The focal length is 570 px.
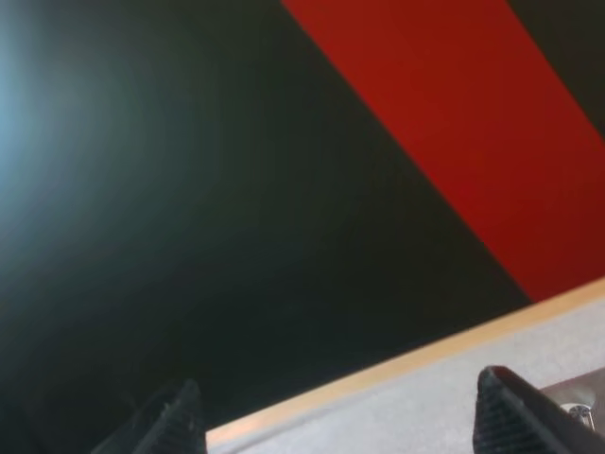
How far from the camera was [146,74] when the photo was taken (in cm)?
100.3

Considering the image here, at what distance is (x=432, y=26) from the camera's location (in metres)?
0.986

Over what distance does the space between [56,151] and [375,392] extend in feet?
2.331

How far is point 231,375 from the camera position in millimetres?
1223

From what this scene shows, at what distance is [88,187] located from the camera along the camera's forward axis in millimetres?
1072

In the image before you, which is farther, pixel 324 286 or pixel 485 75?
pixel 324 286

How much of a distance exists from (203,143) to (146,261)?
265mm

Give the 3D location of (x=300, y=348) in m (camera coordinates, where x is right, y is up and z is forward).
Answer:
(-0.030, -0.232, 1.202)

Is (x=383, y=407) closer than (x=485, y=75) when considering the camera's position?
Yes

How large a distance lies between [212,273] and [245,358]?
0.203 metres

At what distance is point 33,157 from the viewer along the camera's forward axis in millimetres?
1049

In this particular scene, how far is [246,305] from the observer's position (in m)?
1.167

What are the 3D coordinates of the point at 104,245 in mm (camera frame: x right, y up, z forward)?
(-405, -16, 1115)

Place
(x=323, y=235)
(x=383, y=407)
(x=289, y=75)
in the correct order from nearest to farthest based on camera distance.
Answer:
(x=383, y=407), (x=289, y=75), (x=323, y=235)

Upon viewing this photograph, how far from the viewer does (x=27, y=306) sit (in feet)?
3.793

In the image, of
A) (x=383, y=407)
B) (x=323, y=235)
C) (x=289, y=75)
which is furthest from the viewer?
(x=323, y=235)

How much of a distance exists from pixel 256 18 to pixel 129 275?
0.543 m

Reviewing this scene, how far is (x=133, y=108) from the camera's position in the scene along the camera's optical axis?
1.023 metres

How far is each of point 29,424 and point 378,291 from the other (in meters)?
0.809

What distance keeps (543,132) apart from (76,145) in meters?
0.848

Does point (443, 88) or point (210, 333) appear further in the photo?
point (210, 333)

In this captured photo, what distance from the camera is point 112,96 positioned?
101.4 cm

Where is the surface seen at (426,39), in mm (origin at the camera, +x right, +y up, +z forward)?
(193, 340, 993)
